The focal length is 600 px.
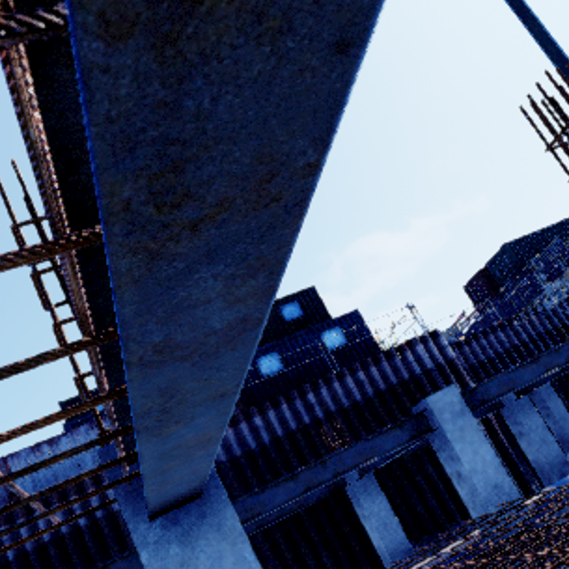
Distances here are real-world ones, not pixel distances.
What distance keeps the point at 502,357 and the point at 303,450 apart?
40.0ft

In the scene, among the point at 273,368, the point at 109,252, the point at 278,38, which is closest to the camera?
the point at 278,38

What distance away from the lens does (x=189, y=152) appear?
734 mm

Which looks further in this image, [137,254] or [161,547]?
[161,547]

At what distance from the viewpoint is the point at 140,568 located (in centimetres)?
780

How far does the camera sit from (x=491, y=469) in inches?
362

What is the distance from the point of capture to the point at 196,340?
1251 millimetres

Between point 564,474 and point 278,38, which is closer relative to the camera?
point 278,38

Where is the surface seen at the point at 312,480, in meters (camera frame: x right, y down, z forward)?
(0.43, 3.05, 8.85)

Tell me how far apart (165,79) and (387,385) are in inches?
806

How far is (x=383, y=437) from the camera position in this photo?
9419 mm

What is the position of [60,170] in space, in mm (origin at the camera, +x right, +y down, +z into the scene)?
(-430, -208, 1187)

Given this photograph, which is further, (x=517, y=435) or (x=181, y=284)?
(x=517, y=435)

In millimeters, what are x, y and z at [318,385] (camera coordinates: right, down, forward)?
(1128, 3485, 19770)

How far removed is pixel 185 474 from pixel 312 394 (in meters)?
17.4

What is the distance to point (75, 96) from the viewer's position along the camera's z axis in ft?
3.48

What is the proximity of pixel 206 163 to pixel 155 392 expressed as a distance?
796mm

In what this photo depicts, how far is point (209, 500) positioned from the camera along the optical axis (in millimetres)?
3458

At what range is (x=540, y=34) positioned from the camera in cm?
1572

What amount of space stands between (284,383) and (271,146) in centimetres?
2183

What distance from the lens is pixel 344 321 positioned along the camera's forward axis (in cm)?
2406

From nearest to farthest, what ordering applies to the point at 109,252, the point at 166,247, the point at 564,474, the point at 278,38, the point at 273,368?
the point at 278,38 < the point at 109,252 < the point at 166,247 < the point at 564,474 < the point at 273,368

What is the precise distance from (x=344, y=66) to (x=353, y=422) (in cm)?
1939
